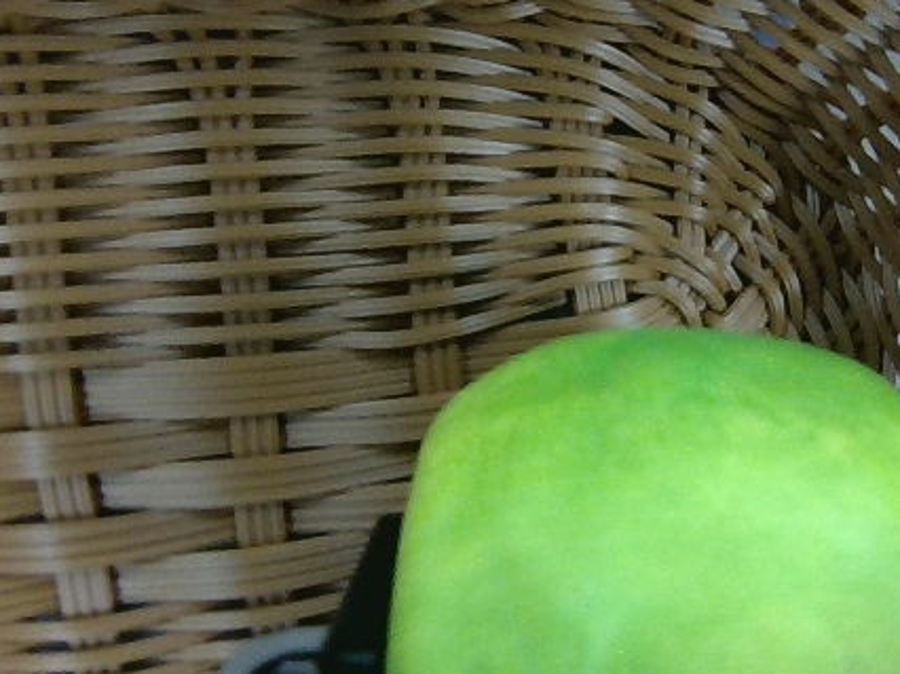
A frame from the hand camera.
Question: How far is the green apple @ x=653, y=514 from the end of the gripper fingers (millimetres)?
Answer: Approximately 55 millimetres

